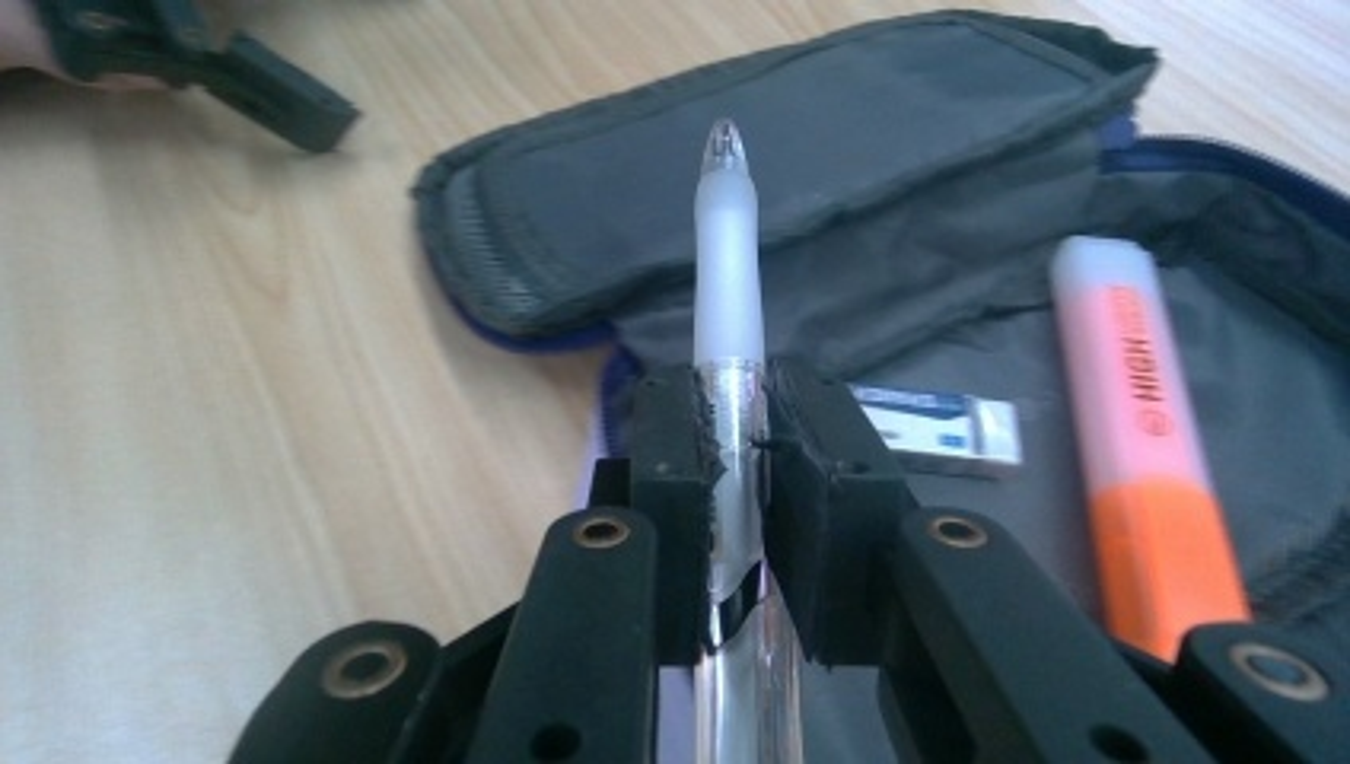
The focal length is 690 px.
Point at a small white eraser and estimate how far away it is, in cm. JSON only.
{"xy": [937, 431], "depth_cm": 16.9}
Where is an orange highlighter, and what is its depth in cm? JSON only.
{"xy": [1141, 456], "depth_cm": 15.7}
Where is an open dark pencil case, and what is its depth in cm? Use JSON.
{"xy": [861, 176], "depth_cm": 18.8}
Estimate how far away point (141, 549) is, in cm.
16.6
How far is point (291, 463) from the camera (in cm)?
17.8
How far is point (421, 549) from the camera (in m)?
0.167
